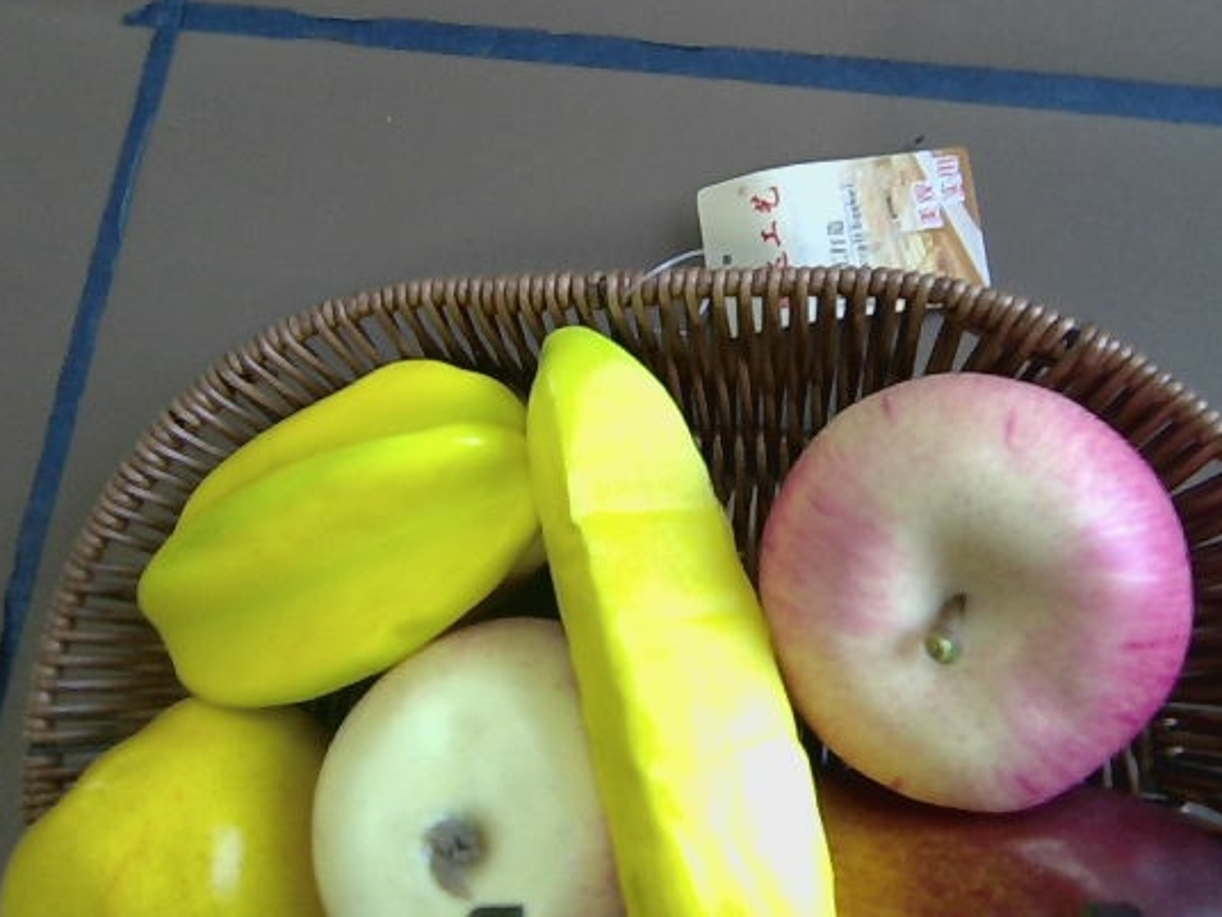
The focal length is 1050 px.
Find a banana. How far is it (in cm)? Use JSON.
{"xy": [675, 669], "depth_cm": 18.6}
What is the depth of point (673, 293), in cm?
24.2
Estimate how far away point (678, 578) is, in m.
0.197
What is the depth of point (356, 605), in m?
0.222
